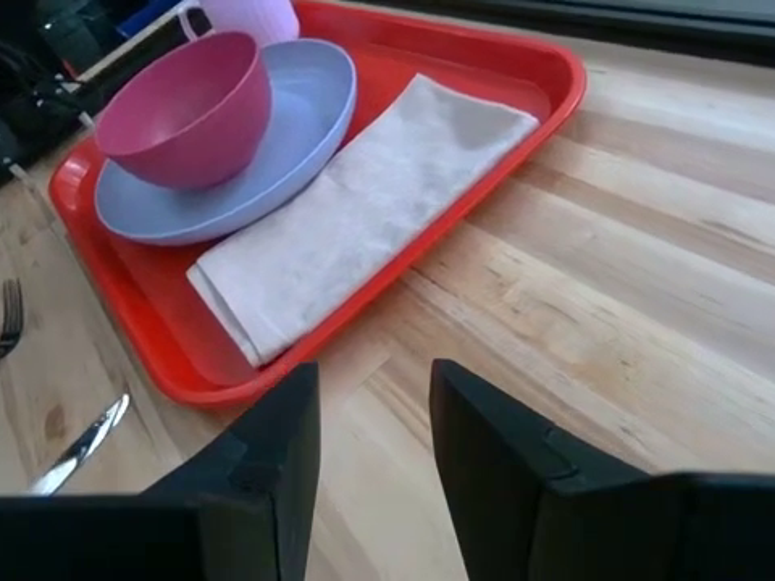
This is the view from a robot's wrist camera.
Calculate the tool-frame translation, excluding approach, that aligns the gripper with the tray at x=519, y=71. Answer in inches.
right by 5.3, up by 2.9
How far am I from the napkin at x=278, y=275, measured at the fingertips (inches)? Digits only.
9.5
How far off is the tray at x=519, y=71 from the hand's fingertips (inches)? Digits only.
14.2
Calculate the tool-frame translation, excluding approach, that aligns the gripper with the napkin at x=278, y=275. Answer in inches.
left by 1.6, down by 2.2
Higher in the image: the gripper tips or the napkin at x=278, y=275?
the napkin at x=278, y=275
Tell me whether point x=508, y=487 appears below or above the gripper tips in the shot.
below
